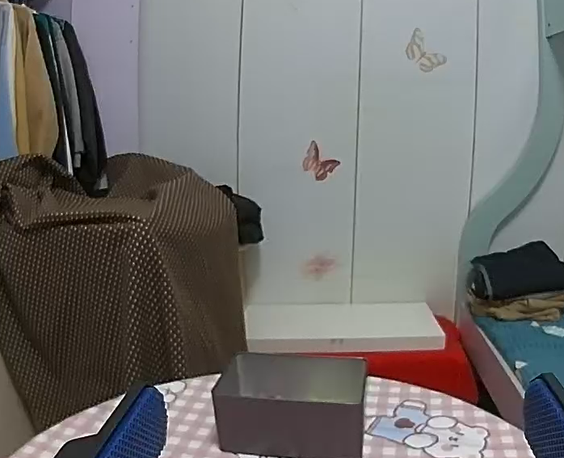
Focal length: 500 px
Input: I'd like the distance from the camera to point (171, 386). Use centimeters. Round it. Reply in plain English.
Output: 60 cm, roughly.
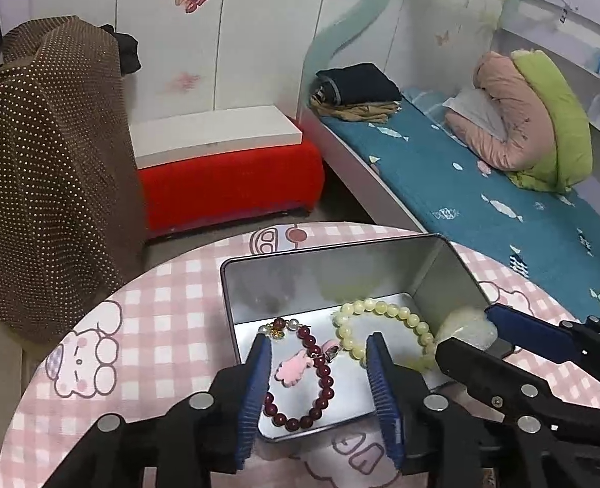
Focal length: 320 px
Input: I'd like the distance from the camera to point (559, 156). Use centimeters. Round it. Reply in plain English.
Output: 95 cm, roughly.
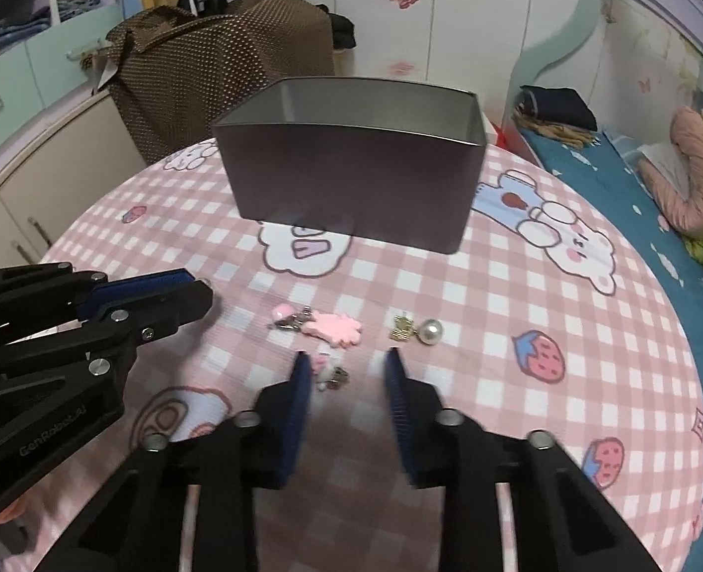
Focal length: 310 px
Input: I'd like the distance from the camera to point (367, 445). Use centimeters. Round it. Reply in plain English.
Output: 11 cm, roughly.
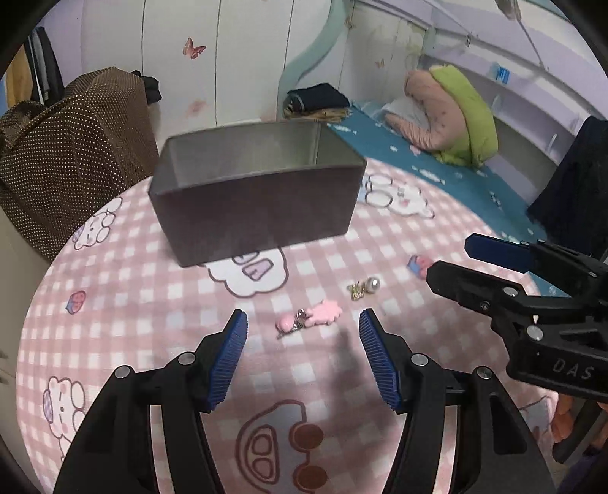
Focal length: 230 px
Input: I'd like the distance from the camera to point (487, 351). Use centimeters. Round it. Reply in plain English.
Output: 14 cm, roughly.
